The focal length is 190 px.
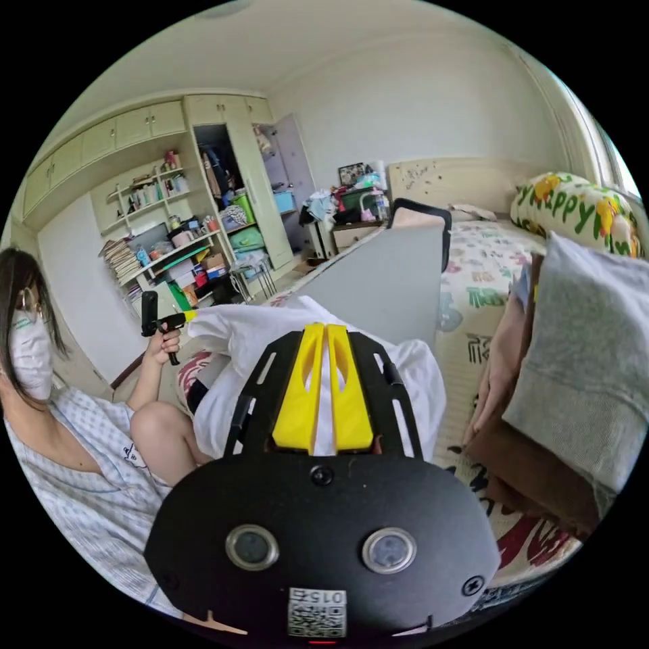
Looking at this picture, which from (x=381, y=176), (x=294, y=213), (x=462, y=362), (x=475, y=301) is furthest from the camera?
(x=294, y=213)

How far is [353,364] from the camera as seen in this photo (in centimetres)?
8.8

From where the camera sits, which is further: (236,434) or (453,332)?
(453,332)

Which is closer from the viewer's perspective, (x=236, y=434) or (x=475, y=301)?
(x=236, y=434)

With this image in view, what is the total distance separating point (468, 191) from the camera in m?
1.292

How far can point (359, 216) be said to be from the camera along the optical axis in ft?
6.067

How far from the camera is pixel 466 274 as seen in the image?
0.514 meters

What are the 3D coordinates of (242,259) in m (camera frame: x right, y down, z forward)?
(-0.743, -0.616, 1.519)

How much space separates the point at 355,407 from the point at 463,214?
187.8 cm

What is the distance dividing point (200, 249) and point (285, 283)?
45.59 inches

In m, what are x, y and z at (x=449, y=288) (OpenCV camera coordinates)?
(0.353, -0.118, 0.476)

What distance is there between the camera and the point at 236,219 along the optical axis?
200.2 cm

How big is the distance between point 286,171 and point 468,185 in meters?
2.466

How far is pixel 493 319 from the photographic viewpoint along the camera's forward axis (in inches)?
12.98

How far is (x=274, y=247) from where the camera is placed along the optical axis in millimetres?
2470

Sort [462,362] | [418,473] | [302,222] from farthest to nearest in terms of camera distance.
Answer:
[302,222], [462,362], [418,473]

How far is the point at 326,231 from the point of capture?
2088 millimetres

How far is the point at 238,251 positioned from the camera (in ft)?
7.155

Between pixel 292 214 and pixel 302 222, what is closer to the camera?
pixel 302 222

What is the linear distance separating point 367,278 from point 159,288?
2096 mm

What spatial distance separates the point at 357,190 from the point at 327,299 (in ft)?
5.922

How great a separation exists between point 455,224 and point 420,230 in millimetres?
440

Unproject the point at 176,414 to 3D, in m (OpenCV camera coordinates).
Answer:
(-0.397, 0.225, 0.382)
